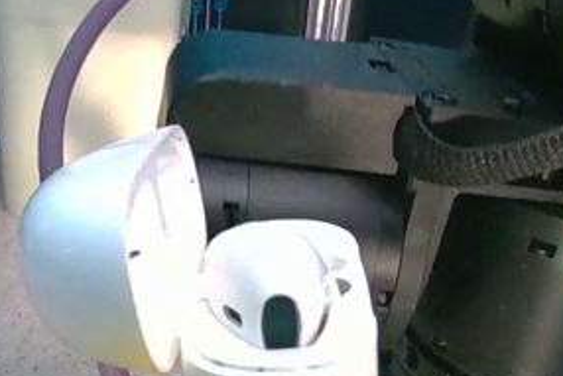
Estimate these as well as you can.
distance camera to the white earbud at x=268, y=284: 8 cm
